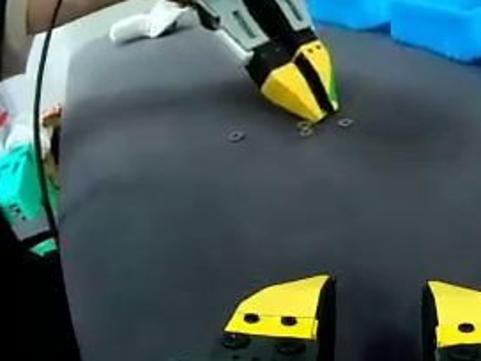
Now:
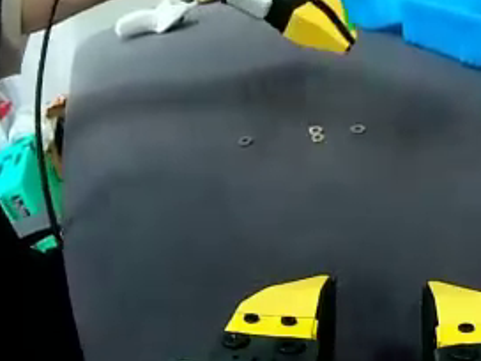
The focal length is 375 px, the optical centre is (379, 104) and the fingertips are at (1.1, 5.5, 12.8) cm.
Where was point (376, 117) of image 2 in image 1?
[366, 117]
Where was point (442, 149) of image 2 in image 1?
[431, 147]
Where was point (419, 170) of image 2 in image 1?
[407, 165]
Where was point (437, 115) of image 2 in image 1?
[426, 115]
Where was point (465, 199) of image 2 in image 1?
[453, 196]
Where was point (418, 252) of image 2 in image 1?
[406, 246]
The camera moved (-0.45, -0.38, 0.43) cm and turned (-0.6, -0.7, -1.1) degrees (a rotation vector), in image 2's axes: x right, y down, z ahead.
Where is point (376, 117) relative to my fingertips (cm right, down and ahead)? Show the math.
Match in image 1: (366, 117)
Lens distortion: small
With the camera's turn undone = (366, 117) rotated by (0.6, 0.7, 1.1) degrees = (370, 113)
Shift in x = 370 - 376 = -6 px, too small to triangulate
Depth ≈ 26.9 cm
Right of the camera = (x - centre x) · depth / focal length = (376 - 379) · 26.9 / 375 = -0.2 cm
Down from the camera = (y - centre y) · depth / focal length = (117 - 104) · 26.9 / 375 = 0.9 cm
From the fingertips = (right, down, depth) - fingertips = (-0.2, 0.9, 26.9) - (1.1, 5.5, 12.8) = (-1.3, -4.6, 14.1) cm
Would the fingertips close on that exact spot? no
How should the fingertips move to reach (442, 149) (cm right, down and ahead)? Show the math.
Match in image 1: (431, 147)
Lens distortion: small
With the camera's turn undone = (431, 147) rotated by (0.6, 0.7, 1.1) degrees = (435, 144)
Shift in x = 435 - 442 = -7 px, too small to triangulate
Depth ≈ 23.2 cm
Right of the camera = (x - centre x) · depth / focal length = (442 - 379) · 23.2 / 375 = 3.9 cm
Down from the camera = (y - centre y) · depth / focal length = (149 - 104) · 23.2 / 375 = 2.8 cm
From the fingertips = (right, down, depth) - fingertips = (3.9, 2.8, 23.2) - (1.1, 5.5, 12.8) = (2.8, -2.7, 10.4) cm
Would the fingertips close on that exact spot? no
